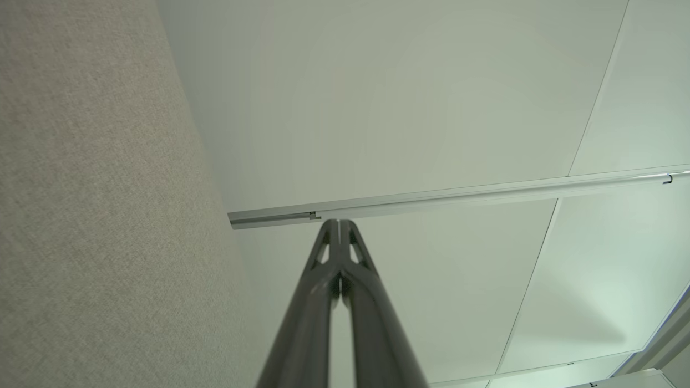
Depth of the point at [414, 323] from the viewer? Answer: around 106.5 cm
The point at [264, 112]: less than 30 cm from camera? Answer yes or no. Answer: no
Find the distance between the point at [118, 209] and the camera. Answer: around 20.0 cm
How far back from the lens is the point at [396, 233]? Answer: around 87.9 cm
farther from camera: the point at [135, 293] than the point at [549, 251]? Answer yes or no. Answer: no
How far from the camera would you say the point at [212, 90] is? Answer: around 59.9 cm
